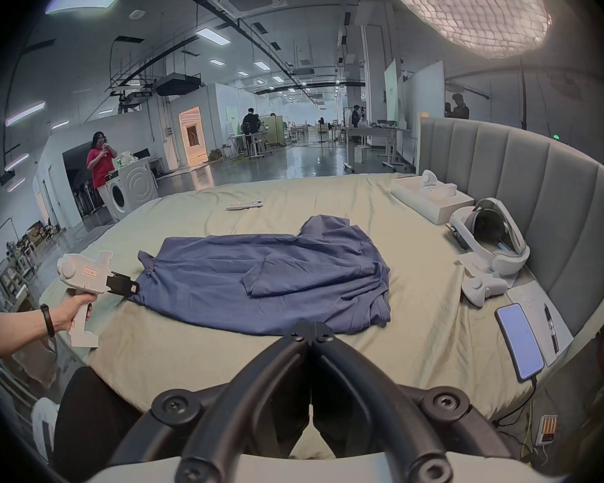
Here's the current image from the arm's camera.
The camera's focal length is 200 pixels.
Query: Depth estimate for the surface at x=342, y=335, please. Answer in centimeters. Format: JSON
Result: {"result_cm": 28.6}
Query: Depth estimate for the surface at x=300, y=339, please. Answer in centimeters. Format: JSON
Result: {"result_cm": 8.5}
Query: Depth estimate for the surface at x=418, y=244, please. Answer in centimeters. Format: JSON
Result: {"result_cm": 45.8}
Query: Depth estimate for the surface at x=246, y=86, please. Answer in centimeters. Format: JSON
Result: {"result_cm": 551.0}
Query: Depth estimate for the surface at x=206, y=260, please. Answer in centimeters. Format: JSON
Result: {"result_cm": 48.2}
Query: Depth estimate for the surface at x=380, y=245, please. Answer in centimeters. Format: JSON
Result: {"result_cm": 47.2}
